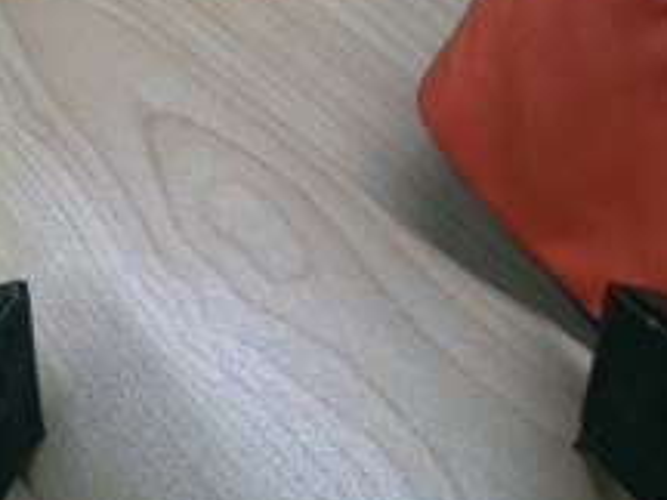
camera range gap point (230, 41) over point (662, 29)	46 millimetres.
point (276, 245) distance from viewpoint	115 millimetres.
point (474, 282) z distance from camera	115 millimetres.
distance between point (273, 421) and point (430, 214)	47 millimetres.
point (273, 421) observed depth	99 millimetres.
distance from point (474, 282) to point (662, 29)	45 millimetres.
